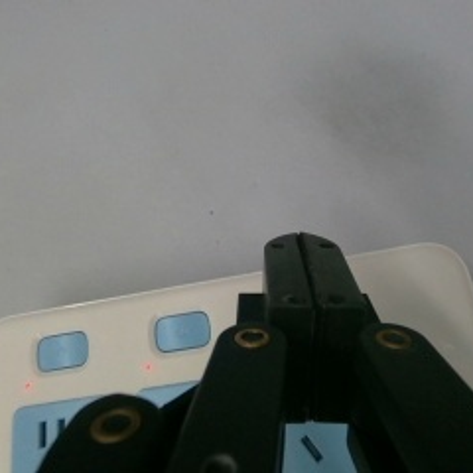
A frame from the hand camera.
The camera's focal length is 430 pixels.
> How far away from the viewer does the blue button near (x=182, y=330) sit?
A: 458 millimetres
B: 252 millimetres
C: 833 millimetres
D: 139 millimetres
D
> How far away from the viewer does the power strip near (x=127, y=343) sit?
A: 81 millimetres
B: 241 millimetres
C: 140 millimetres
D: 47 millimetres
C
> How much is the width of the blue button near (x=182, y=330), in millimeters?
11 millimetres
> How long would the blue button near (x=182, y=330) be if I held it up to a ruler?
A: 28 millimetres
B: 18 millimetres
B
